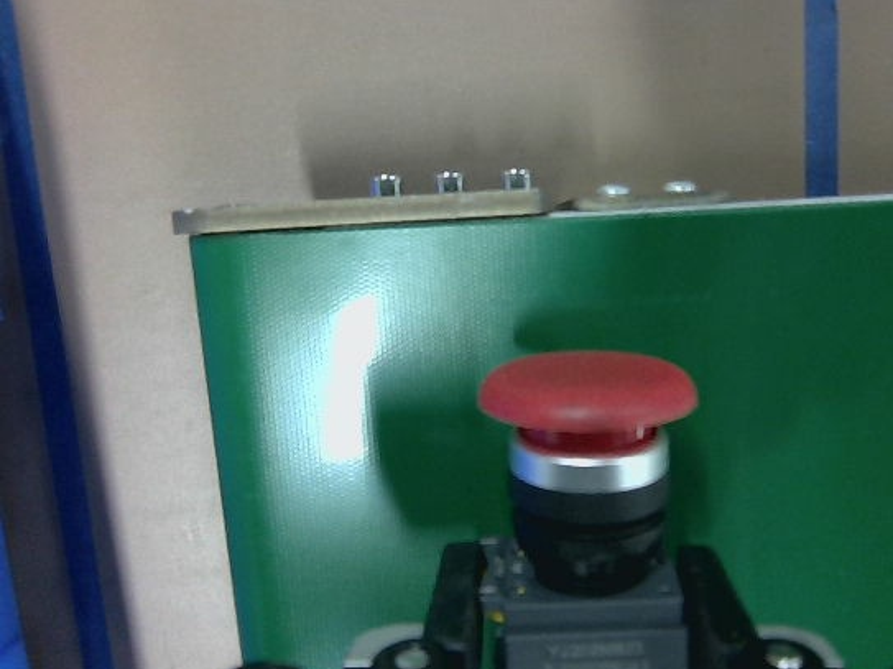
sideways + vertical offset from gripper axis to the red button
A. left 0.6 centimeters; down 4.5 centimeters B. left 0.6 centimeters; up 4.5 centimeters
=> B.
